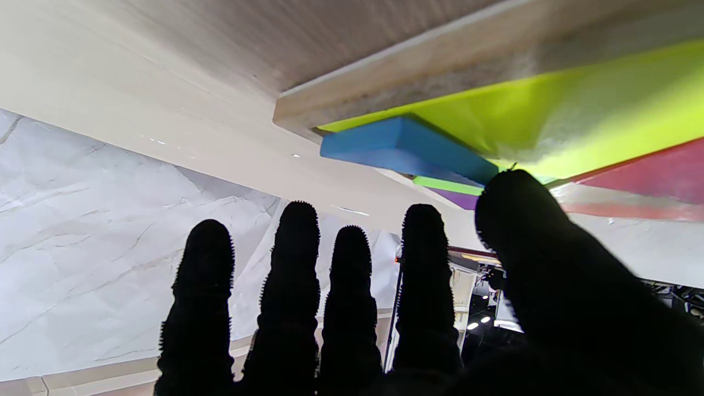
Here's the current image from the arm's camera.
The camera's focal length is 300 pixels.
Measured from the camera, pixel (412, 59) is 3in away.
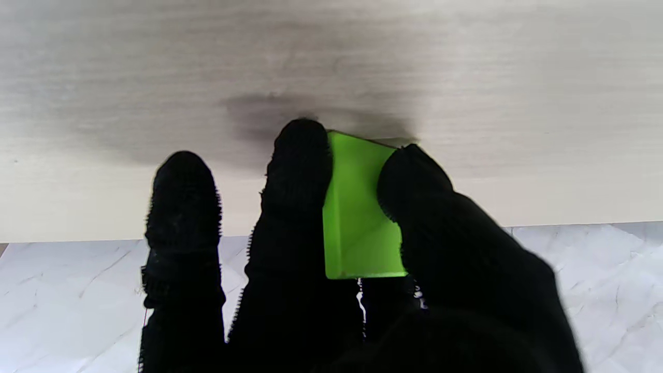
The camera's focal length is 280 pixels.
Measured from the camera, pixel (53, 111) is 3in away.
